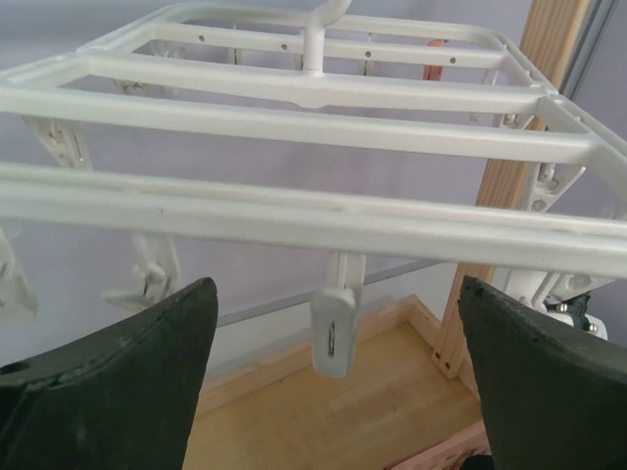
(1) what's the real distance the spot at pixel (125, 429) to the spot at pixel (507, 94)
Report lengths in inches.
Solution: ~11 inches
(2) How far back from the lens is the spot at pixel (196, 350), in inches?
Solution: ~5 inches
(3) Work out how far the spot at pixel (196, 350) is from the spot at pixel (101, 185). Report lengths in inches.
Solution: ~3 inches
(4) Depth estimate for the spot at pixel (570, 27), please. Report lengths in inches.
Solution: ~14 inches
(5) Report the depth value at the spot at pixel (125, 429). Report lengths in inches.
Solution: ~4 inches
